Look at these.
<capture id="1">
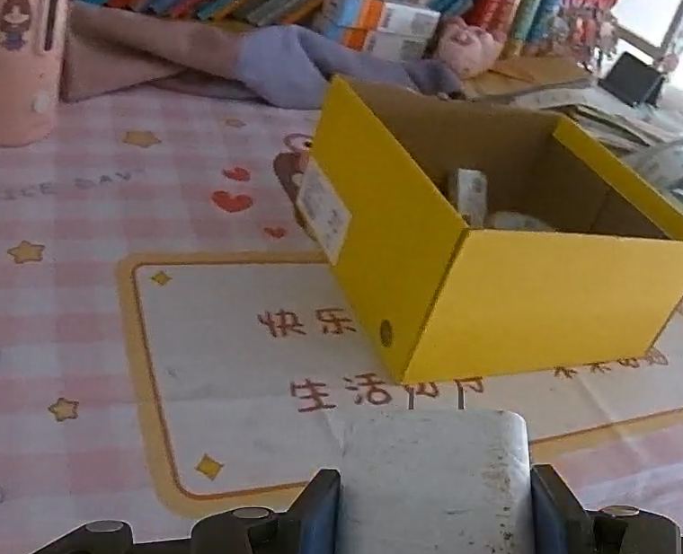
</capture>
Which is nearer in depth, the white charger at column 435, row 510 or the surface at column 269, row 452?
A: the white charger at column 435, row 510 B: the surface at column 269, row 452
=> A
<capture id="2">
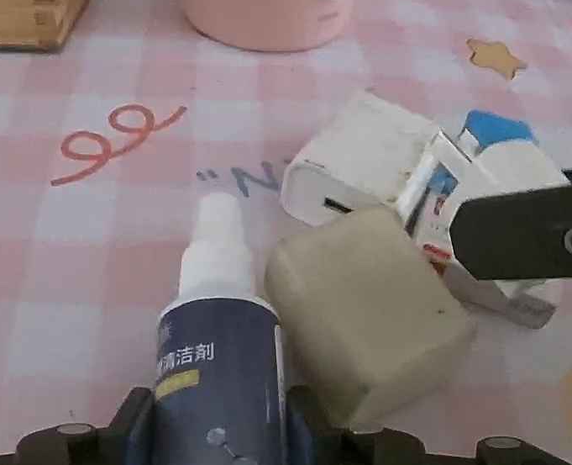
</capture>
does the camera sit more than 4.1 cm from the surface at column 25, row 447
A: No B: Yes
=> B
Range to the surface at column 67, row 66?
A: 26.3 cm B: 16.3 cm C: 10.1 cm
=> A
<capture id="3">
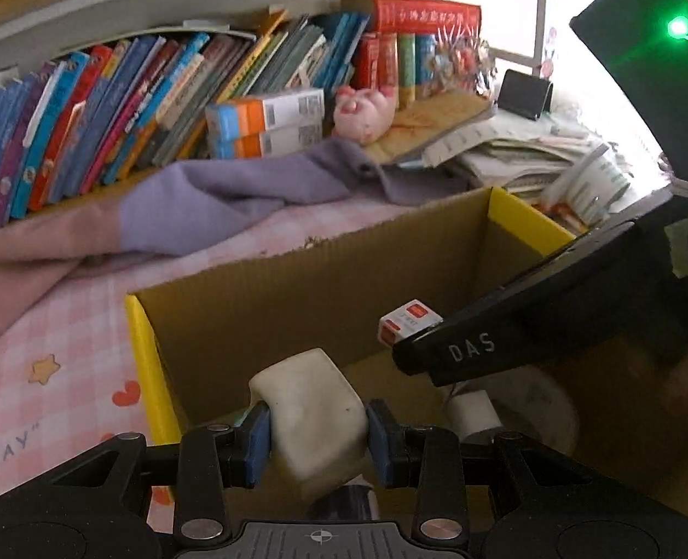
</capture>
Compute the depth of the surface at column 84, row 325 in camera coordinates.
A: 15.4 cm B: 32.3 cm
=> B
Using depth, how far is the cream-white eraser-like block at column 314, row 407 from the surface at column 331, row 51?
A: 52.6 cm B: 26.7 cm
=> A
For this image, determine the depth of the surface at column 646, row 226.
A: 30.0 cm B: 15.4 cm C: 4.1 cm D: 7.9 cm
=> D
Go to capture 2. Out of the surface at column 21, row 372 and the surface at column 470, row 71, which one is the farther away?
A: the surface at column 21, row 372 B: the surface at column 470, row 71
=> B
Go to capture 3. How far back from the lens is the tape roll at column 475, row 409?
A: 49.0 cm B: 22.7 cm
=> B
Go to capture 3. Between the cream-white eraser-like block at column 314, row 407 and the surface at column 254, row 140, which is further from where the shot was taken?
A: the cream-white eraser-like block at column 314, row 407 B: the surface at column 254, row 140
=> B
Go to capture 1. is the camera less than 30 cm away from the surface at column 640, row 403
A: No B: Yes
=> A
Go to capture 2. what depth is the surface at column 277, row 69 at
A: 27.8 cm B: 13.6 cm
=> A
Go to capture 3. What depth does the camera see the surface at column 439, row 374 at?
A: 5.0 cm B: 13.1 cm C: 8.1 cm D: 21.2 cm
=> B
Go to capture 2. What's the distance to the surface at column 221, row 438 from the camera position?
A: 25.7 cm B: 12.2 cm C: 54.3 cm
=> B
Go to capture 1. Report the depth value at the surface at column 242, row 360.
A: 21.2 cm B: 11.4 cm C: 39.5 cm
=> C
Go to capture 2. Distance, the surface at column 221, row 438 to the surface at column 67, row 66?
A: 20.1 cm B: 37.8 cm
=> A
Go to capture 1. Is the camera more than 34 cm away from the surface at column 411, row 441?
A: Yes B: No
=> B
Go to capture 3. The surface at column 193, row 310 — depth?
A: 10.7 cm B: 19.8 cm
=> B
